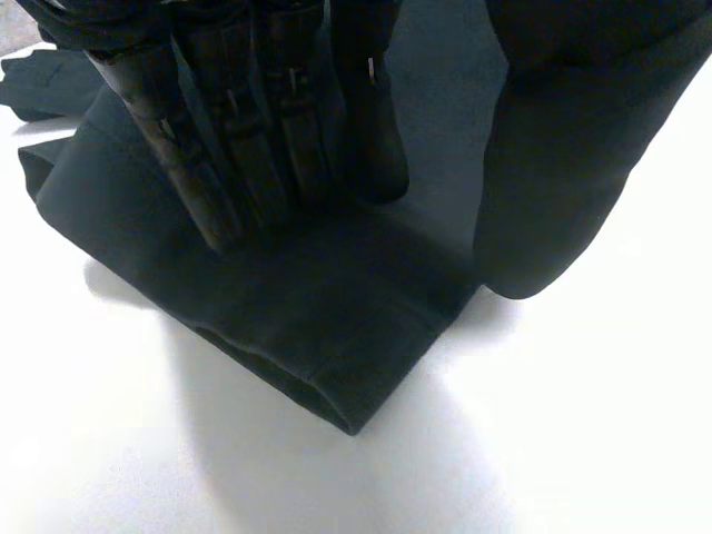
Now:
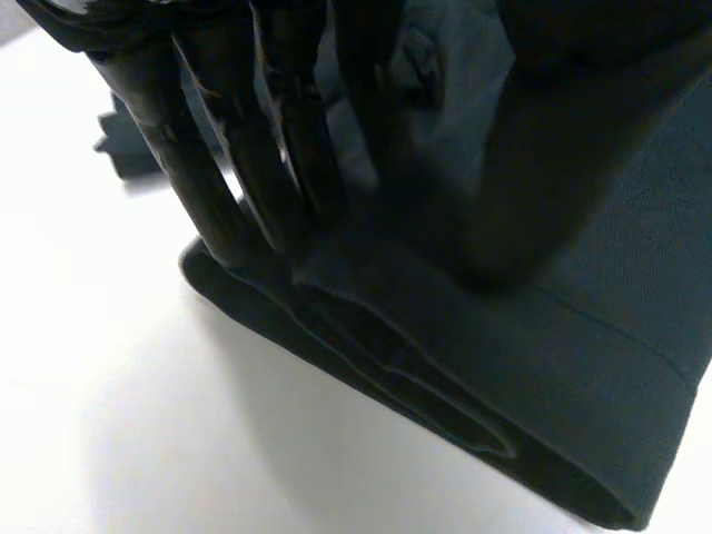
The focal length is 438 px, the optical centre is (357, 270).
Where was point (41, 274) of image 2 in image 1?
[20, 259]
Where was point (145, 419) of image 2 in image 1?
[95, 425]
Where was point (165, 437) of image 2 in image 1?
[113, 448]
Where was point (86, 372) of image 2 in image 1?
[43, 365]
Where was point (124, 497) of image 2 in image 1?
[52, 513]
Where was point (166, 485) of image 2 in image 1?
[103, 504]
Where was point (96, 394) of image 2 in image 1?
[48, 391]
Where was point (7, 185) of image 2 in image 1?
[7, 169]
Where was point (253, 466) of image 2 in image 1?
[205, 492]
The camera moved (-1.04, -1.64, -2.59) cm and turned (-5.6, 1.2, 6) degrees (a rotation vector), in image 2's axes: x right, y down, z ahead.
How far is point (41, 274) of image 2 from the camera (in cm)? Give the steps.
In image 1: (20, 259)
Lens distortion: small
Corrected for the turn = (20, 259) rotated by (5.6, -1.2, -6) degrees = (2, 252)
Shift in x = 2 − 41 = -39 px
Pixels from centre = 2 − 357 = -355 px
Depth = (focal length × move right − pixels from centre × move ahead) ÷ shift = (438 × (-1.04) − (-355) × (-2.59)) ÷ (-39) = (-455.52 − 919.45) ÷ (-39) = -1374.97 ÷ (-39) = 35.3 cm
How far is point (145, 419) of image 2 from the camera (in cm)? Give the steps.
In image 1: (95, 425)
Lens distortion: small
Corrected for the turn = (95, 425) rotated by (5.6, -1.2, -6) degrees = (106, 406)
Shift in x = 106 − 145 = -39 px
Pixels from centre = 106 − 357 = -251 px
Depth = (focal length × move right − pixels from centre × move ahead) ÷ shift = (438 × (-1.04) − (-251) × (-2.59)) ÷ (-39) = (-455.52 − 650.09) ÷ (-39) = -1105.61 ÷ (-39) = 28.3 cm
